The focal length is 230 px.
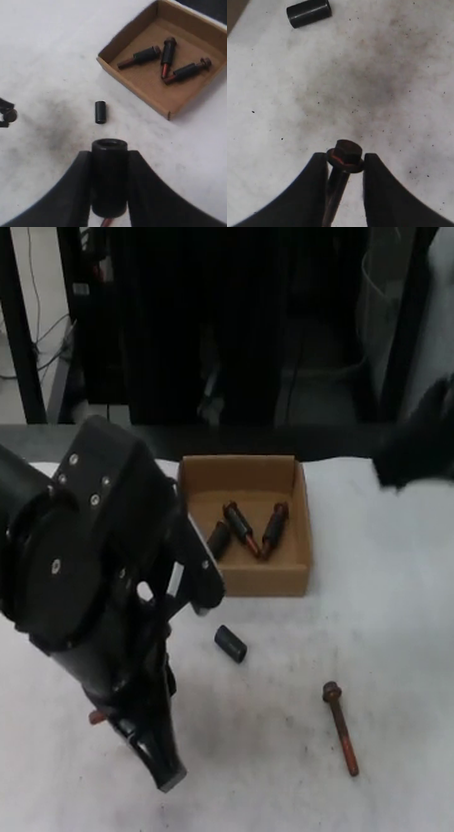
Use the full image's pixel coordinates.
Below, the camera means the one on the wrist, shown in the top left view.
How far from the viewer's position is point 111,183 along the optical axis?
10.7 centimetres

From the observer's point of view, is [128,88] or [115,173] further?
[128,88]

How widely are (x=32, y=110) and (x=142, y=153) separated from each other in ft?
0.672

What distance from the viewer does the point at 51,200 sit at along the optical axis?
7.4 centimetres

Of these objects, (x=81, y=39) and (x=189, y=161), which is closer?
(x=189, y=161)

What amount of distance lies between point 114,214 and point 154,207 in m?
0.045

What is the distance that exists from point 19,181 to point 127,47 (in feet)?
0.932

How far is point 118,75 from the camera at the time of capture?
1.152ft

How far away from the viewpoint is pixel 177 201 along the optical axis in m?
0.075

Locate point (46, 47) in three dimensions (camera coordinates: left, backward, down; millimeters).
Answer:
(131, -445, -129)

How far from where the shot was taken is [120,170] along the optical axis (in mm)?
108

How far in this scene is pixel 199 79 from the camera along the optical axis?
364 millimetres

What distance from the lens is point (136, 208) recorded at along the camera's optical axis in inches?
3.65

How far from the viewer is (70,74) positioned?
41.4cm

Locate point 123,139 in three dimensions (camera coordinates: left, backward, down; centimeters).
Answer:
(-1.6, -35.7, 3.9)

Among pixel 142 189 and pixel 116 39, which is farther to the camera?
pixel 116 39

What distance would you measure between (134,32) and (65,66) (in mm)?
140
